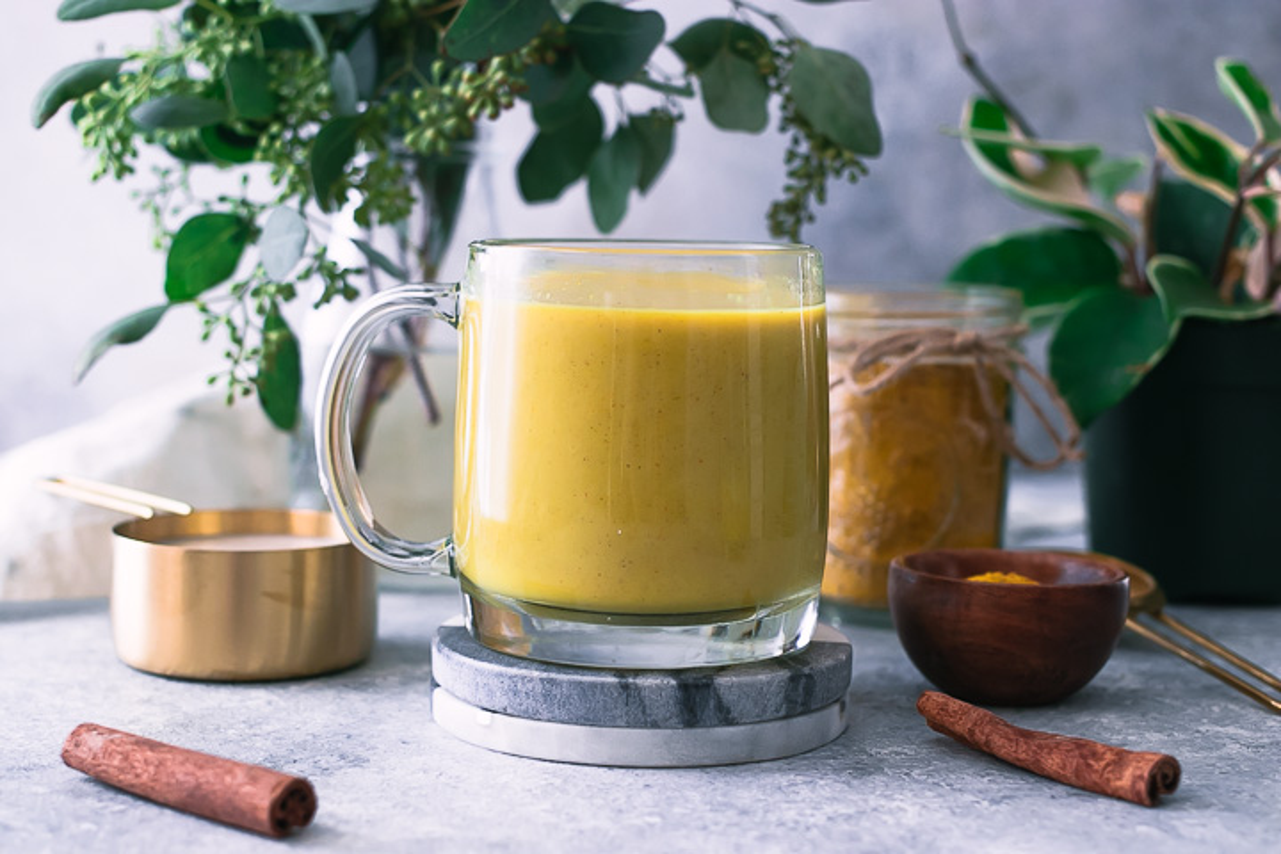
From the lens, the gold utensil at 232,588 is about 56 cm away.
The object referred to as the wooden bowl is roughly 6 cm long.
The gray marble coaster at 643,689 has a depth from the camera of 51 cm.
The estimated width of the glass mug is 12 cm.
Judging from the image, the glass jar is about 10 cm long.
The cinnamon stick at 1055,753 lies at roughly 50 cm from the camera.
